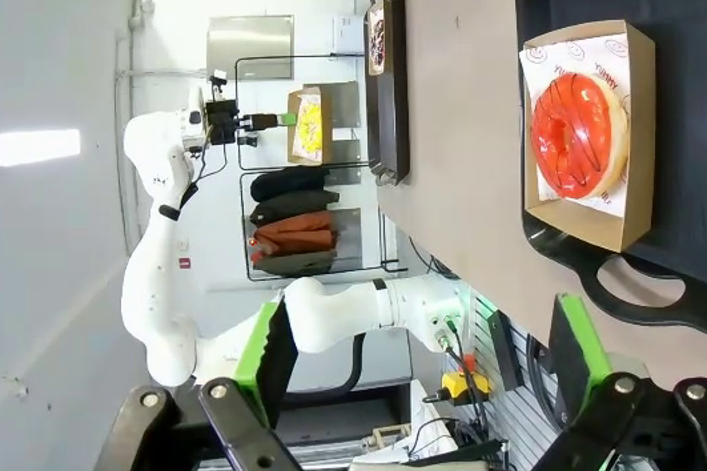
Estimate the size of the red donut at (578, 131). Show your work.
Actual span ≈ 8.6 cm
Edge pixels: (579, 75), (579, 197)
Apparent span = 197 - 75 = 122 px
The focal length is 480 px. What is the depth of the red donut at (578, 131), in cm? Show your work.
Distance = focal length · actual span / apparent span = 480 · 8.6 / 122 = 33.8 cm
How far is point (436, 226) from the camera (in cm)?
76.8
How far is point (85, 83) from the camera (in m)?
2.530
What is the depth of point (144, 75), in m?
3.407
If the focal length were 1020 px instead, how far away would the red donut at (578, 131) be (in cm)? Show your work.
Distance = focal length · actual span / apparent span = 1020 · 8.6 / 122 = 71.9 cm
